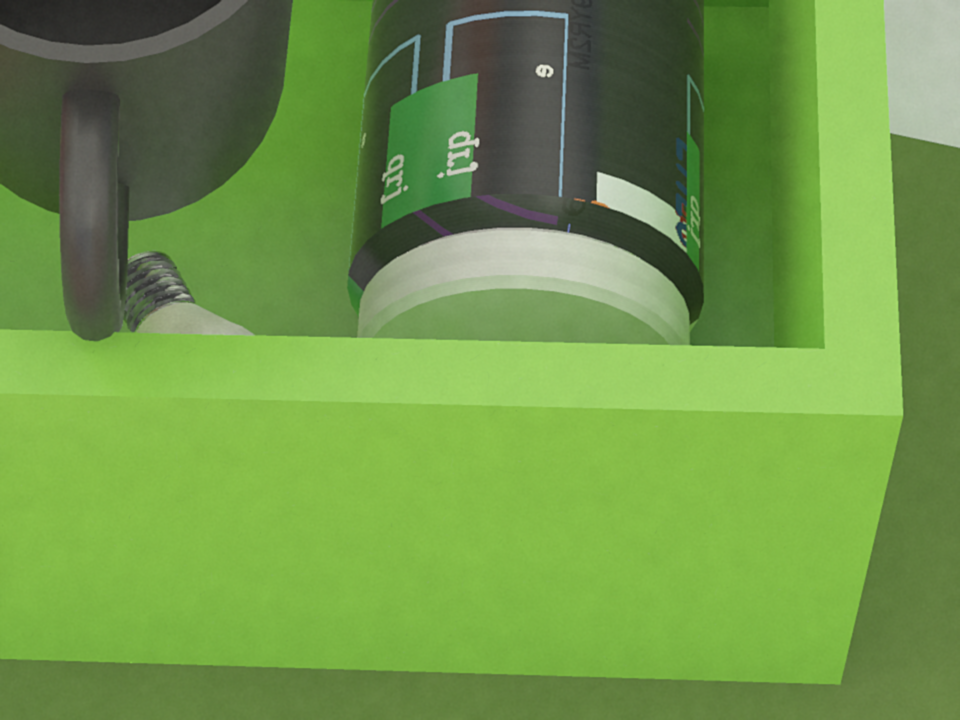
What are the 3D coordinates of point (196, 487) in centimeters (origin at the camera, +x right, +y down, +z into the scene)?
(-5.5, 2.5, 47.4)

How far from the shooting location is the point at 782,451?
451 mm

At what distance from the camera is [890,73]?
62.7cm

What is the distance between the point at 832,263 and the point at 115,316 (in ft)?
0.43

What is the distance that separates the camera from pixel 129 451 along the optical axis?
1.518 feet

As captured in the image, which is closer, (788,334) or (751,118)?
(788,334)

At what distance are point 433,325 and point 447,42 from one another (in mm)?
65

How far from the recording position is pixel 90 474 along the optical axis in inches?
18.56

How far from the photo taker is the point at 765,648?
20.71 inches

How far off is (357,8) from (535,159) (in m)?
0.14

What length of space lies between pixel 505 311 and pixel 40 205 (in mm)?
99

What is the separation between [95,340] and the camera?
450 mm

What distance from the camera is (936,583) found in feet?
1.81

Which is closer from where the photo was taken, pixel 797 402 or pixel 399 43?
pixel 797 402

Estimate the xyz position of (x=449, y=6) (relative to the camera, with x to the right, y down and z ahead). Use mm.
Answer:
(-7, -78, 542)

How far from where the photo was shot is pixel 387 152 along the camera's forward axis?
1.754ft

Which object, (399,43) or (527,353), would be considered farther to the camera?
(399,43)
